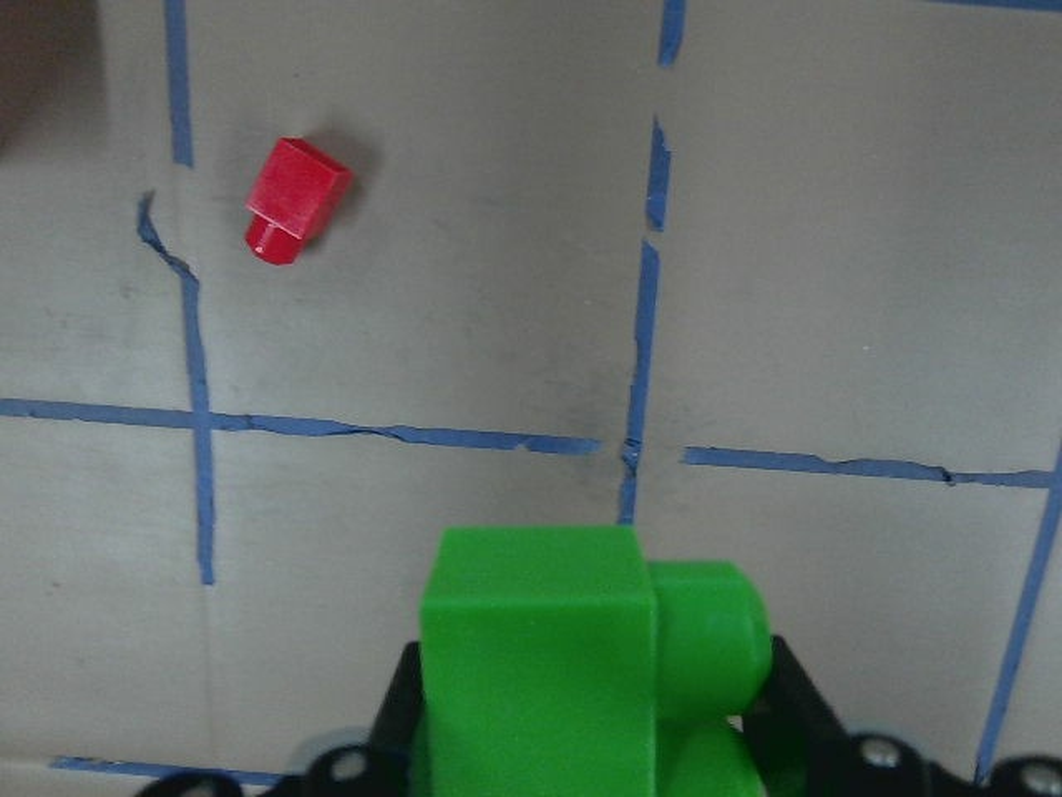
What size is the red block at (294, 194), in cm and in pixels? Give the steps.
Actual size: about 5.9 cm
Edges: (258, 256), (321, 151)
Size in the image = sqrt((321 - 258)^2 + (256 - 151)^2) = 122 px
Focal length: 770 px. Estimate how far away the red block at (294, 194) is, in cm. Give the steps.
Depth = focal length * actual size / size in the image = 770 * 5.9 / 122 = 37.2 cm
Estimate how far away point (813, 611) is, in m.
0.451
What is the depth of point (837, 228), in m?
0.389
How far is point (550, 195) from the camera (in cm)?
38.7
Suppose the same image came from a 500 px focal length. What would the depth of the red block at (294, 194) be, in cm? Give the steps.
Depth = focal length * actual size / size in the image = 500 * 5.9 / 122 = 24.2 cm
